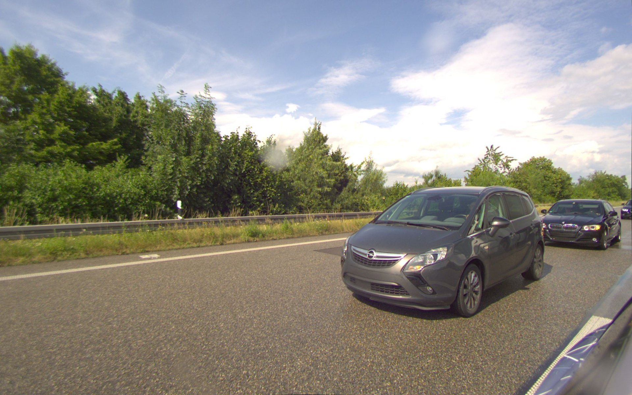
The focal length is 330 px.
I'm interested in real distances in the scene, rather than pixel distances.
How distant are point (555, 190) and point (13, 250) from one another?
62.7 m

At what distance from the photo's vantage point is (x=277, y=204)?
50.5 feet

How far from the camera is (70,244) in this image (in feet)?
26.8

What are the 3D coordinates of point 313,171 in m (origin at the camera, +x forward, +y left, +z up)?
(17.74, -0.08, 1.18)

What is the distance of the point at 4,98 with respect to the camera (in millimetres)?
16321

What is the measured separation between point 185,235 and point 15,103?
1122cm

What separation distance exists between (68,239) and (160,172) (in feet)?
14.1

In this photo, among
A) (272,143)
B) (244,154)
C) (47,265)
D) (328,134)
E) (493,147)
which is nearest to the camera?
(47,265)

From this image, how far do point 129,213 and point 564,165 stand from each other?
64.4 m

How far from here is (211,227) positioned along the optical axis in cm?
1041

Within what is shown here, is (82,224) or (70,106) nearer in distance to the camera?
(82,224)

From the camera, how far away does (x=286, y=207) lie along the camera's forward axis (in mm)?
16901

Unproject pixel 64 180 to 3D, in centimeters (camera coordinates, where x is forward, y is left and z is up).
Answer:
(1059, 803, 42)

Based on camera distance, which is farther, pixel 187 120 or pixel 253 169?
pixel 253 169

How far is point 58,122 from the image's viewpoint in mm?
14232

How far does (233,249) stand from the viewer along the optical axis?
9063 mm

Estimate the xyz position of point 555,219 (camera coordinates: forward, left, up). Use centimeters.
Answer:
(1004, -748, -75)

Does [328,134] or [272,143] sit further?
[328,134]

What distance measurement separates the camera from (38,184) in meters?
9.77

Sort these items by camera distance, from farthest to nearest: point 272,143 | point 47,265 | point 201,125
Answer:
point 272,143 > point 201,125 > point 47,265

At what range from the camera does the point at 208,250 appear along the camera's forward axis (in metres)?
8.76

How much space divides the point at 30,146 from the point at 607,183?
3919 inches

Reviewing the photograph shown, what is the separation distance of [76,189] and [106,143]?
5.53 metres
